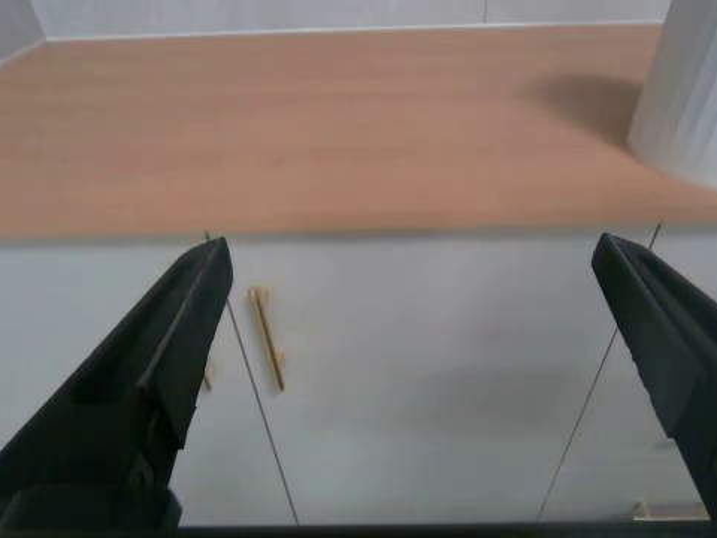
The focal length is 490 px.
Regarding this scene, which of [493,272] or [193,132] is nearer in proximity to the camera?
[493,272]

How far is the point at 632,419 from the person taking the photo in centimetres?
62.5

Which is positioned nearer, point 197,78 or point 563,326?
point 563,326

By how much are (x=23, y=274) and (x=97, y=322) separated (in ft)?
0.271

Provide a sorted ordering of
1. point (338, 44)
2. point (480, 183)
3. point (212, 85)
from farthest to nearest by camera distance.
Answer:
1. point (338, 44)
2. point (212, 85)
3. point (480, 183)

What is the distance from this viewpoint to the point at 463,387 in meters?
0.584

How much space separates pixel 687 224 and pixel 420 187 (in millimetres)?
232

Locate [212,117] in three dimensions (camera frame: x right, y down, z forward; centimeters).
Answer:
(-16.8, -17.7, 57.4)

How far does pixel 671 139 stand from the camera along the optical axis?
1.328ft

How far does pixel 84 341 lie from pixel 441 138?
0.443 metres

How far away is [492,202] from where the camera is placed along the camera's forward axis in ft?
1.299

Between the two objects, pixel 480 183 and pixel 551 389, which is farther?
pixel 551 389

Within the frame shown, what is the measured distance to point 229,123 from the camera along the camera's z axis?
1.833 feet

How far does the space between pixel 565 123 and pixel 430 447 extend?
0.466 metres

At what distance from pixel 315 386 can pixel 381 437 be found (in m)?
0.149

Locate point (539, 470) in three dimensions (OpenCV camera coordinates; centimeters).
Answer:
(28.1, 31.0, 73.2)

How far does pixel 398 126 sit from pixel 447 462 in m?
0.495

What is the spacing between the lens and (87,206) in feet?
1.404

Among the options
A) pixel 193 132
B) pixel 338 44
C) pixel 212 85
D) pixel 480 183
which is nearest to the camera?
pixel 480 183

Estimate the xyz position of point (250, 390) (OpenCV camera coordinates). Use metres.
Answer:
(-0.132, 0.149, 0.600)

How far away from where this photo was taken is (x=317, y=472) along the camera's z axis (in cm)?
76.3

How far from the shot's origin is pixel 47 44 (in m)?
0.893

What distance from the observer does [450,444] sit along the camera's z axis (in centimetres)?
68.4
